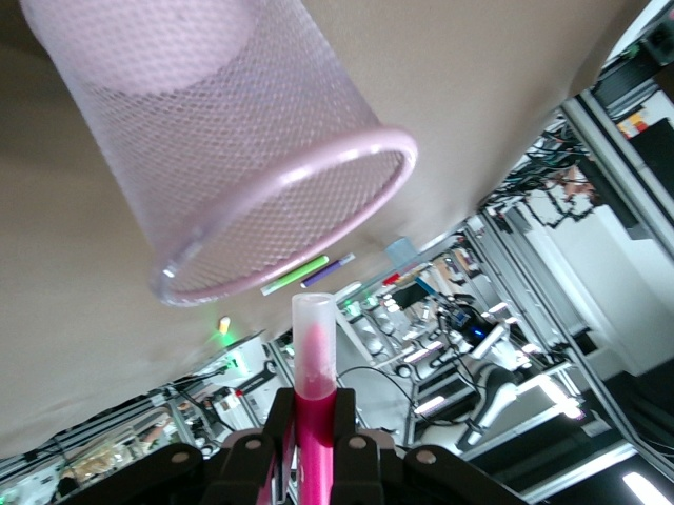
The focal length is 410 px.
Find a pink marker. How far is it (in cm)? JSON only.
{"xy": [314, 309], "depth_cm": 14.2}
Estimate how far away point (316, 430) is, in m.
0.141
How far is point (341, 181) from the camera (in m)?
0.153
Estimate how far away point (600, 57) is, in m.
0.533
